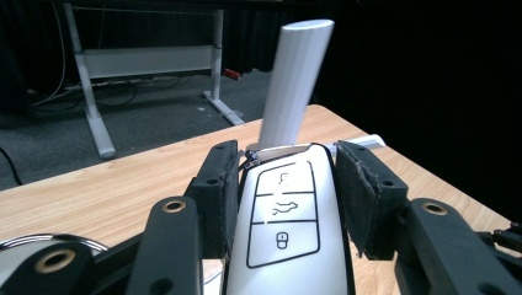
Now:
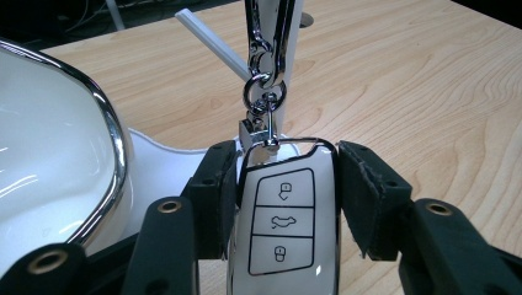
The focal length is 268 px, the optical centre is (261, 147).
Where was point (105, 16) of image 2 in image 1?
[76, 93]
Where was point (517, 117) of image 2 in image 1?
hidden
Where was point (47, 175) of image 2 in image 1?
out of view
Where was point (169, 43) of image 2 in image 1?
[158, 174]
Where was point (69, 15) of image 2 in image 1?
[39, 90]
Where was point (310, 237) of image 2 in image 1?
moved
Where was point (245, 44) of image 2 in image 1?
hidden
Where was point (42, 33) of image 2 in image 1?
[7, 109]
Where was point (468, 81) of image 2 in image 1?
hidden
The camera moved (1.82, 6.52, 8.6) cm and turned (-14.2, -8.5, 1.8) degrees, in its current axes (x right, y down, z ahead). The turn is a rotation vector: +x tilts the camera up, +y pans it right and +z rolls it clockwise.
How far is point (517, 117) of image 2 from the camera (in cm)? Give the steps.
Match in image 1: hidden, so can't triangulate
Depth ≈ 25.3 cm
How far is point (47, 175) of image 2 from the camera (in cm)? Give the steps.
Match in image 1: out of view, so can't triangulate
Depth ≈ 16.1 cm
